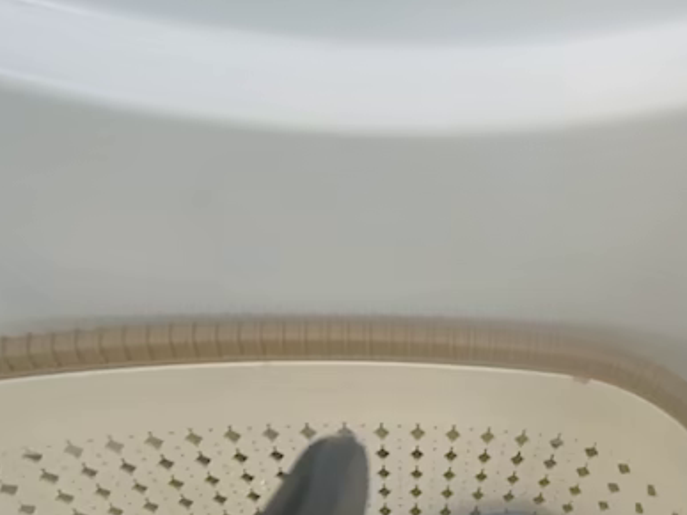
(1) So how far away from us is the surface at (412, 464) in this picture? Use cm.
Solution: 32.1 cm
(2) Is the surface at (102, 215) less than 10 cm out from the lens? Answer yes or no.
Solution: No
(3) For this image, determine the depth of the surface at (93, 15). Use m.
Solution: 0.204 m
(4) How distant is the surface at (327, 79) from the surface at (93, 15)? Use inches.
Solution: 2.0 in
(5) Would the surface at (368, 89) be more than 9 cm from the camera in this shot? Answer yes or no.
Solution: Yes
